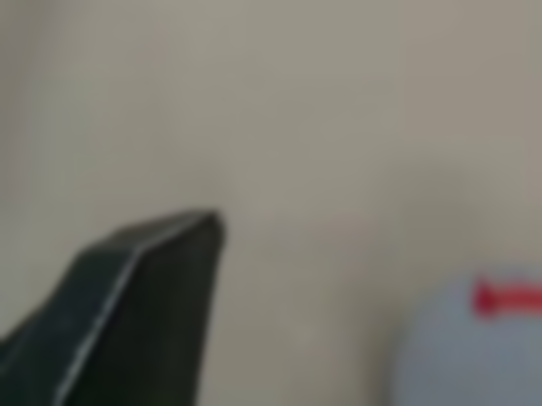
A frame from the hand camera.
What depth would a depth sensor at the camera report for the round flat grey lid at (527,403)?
The round flat grey lid at (527,403) has a depth from the camera of 14.8 centimeters.
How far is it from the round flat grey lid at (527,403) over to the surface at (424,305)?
The actual distance between the round flat grey lid at (527,403) and the surface at (424,305) is close to 2.9 centimeters.
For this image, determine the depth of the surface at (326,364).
The surface at (326,364) is at a depth of 15.6 centimeters.
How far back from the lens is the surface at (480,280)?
Relative to the camera, the surface at (480,280) sits at a depth of 16.4 centimeters.
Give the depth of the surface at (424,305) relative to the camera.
From the viewpoint of this photo, the surface at (424,305) is 16.2 centimeters away.
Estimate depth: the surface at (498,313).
The depth at the surface at (498,313) is 16.0 centimeters.
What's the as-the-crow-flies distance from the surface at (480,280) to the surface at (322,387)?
As the crow flies, the surface at (480,280) to the surface at (322,387) is 4.2 centimeters.
